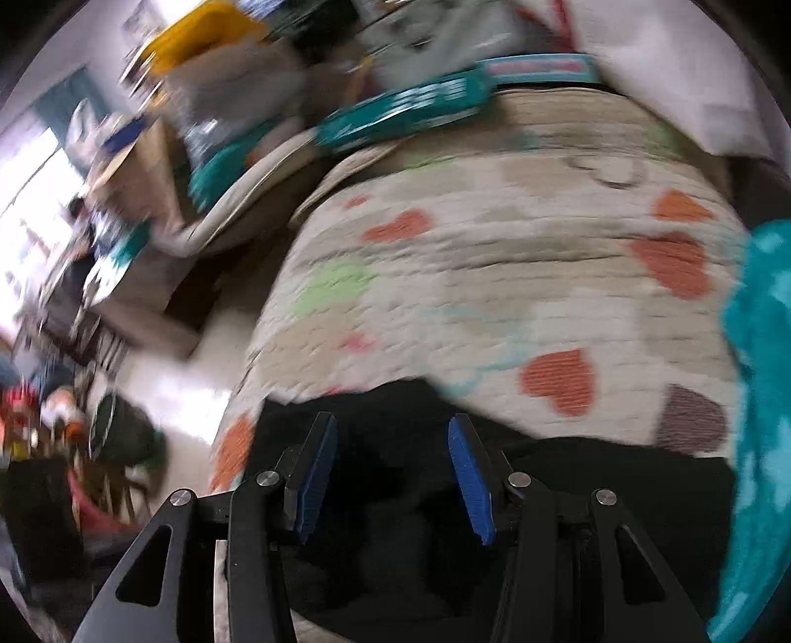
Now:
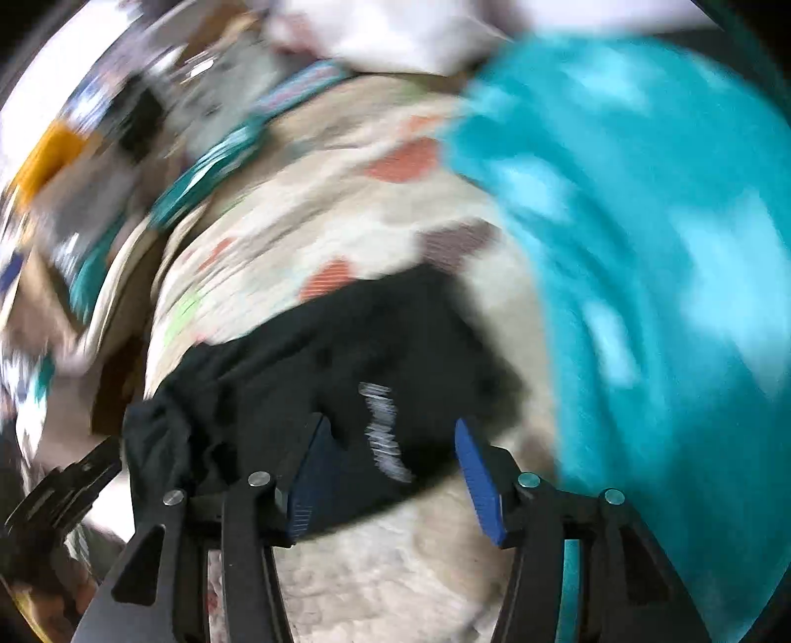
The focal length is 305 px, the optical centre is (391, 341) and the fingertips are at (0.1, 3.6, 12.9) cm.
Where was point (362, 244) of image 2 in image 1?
[613, 352]
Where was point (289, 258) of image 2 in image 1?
[515, 307]
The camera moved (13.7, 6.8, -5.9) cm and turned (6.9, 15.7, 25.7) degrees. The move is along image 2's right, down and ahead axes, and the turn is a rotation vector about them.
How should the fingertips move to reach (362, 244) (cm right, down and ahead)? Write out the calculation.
In image 1: (613, 352)
Lens distortion: too large to triangulate
Depth by eye ≈ 29.1 cm
Right of the camera ≈ -2.9 cm
Down from the camera ≈ -9.6 cm
Offset = (right, down, depth) - fingertips = (-2.9, -9.6, 29.1) - (0.1, 3.6, 12.9) = (-3.0, -13.2, 16.2) cm
Would closing now pinch that exact spot? no
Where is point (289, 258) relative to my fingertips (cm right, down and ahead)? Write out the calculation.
In image 1: (515, 307)
Lens distortion: too large to triangulate
Depth by eye ≈ 32.8 cm
Right of the camera ≈ -11.7 cm
Down from the camera ≈ -9.5 cm
Offset = (right, down, depth) - fingertips = (-11.7, -9.5, 32.8) - (0.1, 3.6, 12.9) = (-11.8, -13.1, 19.9) cm
Would closing now pinch that exact spot? no
